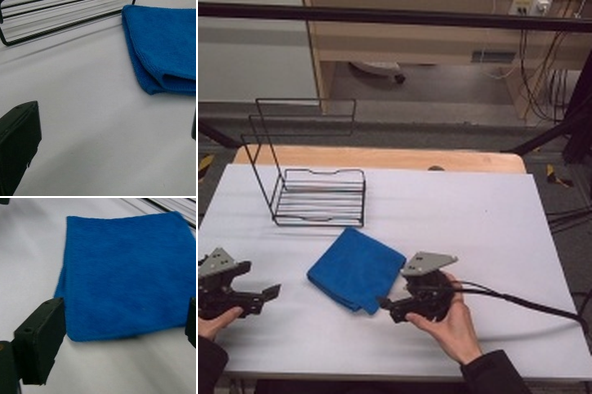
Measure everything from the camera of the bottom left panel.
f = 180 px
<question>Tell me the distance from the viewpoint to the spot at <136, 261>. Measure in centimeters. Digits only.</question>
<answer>19.0</answer>
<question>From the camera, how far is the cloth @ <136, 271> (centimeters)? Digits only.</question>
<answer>18.3</answer>
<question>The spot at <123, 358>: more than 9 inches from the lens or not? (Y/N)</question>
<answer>N</answer>
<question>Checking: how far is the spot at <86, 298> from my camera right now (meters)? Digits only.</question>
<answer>0.168</answer>
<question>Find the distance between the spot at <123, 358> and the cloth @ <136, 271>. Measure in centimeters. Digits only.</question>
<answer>8.7</answer>
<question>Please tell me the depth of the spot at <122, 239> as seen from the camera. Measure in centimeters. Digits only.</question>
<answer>21.3</answer>
